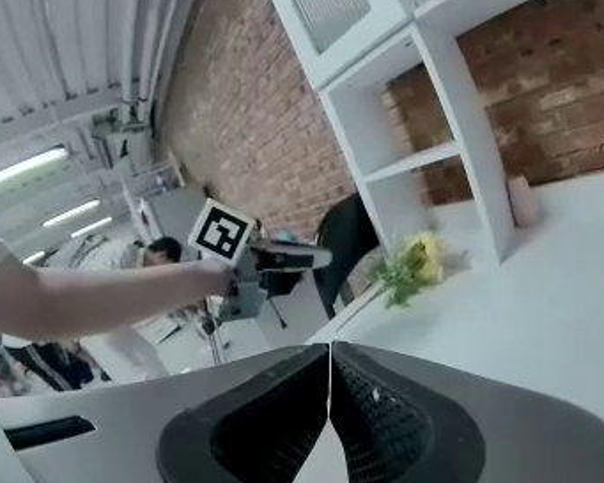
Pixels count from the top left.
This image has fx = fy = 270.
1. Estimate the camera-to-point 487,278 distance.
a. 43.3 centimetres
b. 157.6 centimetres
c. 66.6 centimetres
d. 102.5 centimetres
a.
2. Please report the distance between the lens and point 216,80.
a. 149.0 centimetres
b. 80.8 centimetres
a.
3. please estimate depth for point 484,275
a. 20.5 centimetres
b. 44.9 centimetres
b.
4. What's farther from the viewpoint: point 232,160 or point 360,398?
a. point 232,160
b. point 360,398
a.
